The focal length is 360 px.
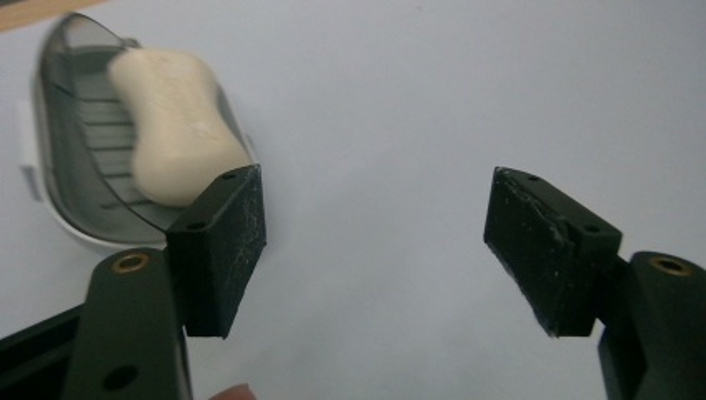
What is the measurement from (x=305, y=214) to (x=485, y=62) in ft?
0.593

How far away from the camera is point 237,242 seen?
0.090 m

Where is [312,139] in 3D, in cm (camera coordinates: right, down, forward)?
(-2.5, -3.8, 22.7)

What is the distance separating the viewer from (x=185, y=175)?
15.2 centimetres

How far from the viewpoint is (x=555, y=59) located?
277 mm

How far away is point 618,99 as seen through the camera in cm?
26.3

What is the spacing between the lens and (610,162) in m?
0.237

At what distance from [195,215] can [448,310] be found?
5.74 inches

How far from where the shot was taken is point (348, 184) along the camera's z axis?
8.42 inches

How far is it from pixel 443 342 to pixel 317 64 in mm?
198

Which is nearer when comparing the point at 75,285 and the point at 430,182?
the point at 75,285

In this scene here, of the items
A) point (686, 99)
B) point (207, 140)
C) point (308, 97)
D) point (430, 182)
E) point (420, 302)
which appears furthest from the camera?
point (686, 99)

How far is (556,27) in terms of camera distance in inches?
11.59

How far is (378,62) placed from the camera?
0.262m

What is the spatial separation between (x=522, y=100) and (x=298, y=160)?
0.164 m

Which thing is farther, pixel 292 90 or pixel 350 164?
pixel 292 90

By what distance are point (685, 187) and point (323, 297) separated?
0.243 m

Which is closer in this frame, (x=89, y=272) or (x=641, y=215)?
(x=89, y=272)

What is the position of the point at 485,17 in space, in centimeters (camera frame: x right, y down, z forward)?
(11.0, -14.9, 29.3)

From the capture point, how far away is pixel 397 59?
0.868 ft

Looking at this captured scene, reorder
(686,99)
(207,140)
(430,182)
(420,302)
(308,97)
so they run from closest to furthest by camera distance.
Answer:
(207,140) → (420,302) → (430,182) → (308,97) → (686,99)

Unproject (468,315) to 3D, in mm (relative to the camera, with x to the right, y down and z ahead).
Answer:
(60, 60, 185)
